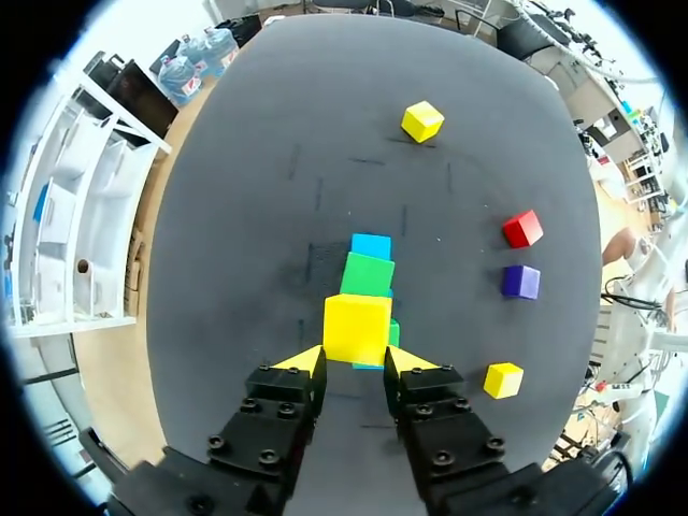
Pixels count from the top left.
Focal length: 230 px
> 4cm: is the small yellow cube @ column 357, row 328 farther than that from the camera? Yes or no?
yes
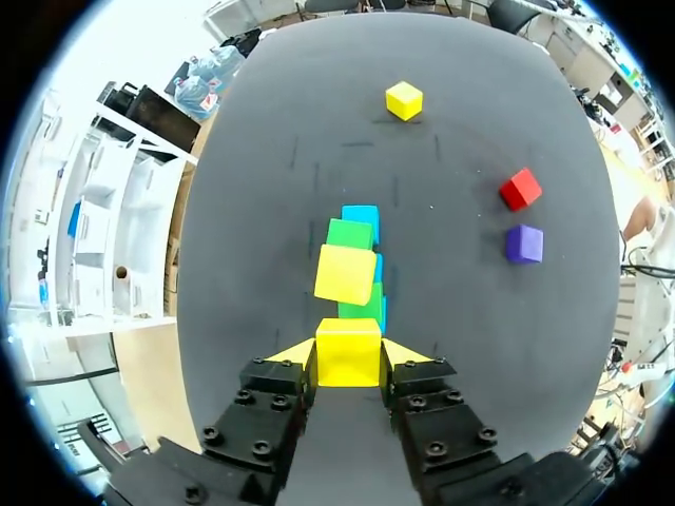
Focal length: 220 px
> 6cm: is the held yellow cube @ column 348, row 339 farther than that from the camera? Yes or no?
yes
